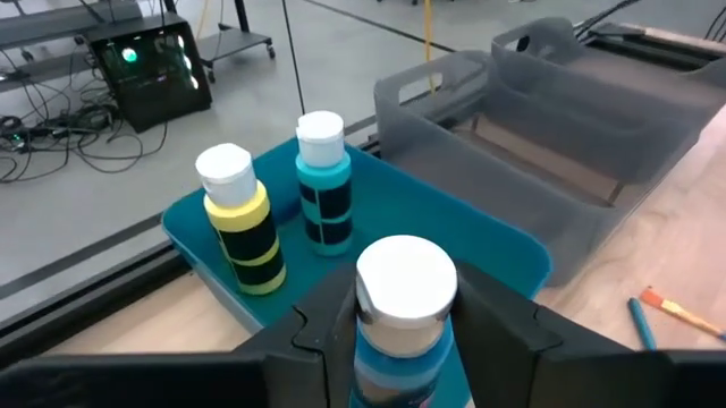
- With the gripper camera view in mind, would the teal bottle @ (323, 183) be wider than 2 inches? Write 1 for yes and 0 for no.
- 0
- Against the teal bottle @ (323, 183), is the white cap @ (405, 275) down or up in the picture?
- down
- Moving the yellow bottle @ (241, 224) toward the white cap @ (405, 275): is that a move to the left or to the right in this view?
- right
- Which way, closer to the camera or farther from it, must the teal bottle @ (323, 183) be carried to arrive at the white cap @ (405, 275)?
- closer
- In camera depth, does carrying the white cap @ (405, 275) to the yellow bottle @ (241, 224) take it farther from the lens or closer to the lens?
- farther
